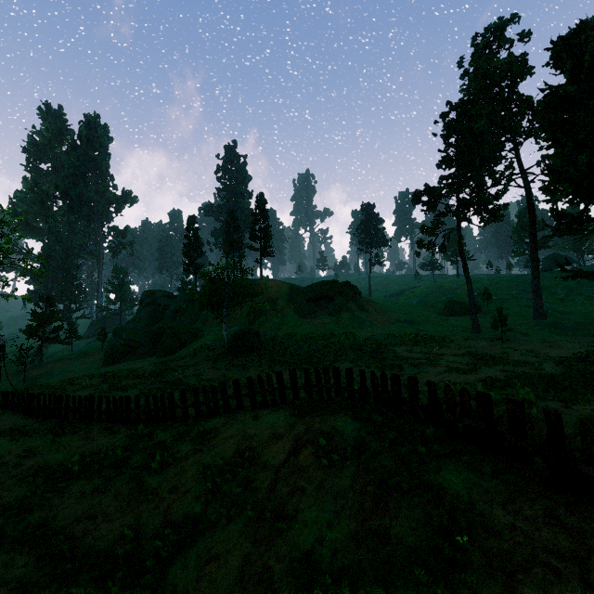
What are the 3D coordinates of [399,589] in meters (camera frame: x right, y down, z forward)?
(1.46, 4.17, 4.23)

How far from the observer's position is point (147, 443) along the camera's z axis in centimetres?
1139

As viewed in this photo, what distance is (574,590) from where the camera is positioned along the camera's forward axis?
3.32 metres

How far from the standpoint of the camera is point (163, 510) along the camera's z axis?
824 centimetres

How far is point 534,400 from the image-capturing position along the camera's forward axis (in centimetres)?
784

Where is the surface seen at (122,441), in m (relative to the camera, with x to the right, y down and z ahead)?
(-7.05, 5.81, 11.96)

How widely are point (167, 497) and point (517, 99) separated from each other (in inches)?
2125

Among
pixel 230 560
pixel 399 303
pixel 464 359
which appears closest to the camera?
pixel 230 560

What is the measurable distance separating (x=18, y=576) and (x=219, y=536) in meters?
4.97

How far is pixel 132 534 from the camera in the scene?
759 cm

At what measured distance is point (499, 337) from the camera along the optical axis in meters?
32.8

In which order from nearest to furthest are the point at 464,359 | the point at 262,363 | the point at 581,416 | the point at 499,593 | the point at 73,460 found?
the point at 499,593 < the point at 581,416 < the point at 73,460 < the point at 464,359 < the point at 262,363

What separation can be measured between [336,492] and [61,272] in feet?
292

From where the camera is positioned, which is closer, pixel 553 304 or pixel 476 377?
pixel 476 377

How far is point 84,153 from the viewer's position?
254ft

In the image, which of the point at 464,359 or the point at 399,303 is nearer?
the point at 464,359

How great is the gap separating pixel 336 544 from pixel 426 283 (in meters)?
81.5

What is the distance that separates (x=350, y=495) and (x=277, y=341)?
30566 millimetres

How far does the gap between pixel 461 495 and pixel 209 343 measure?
35.3 m

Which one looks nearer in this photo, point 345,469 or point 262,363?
point 345,469

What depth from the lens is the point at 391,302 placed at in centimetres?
6738

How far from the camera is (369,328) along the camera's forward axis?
40938 millimetres

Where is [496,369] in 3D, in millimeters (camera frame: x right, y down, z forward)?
(13521, 4948, 20172)
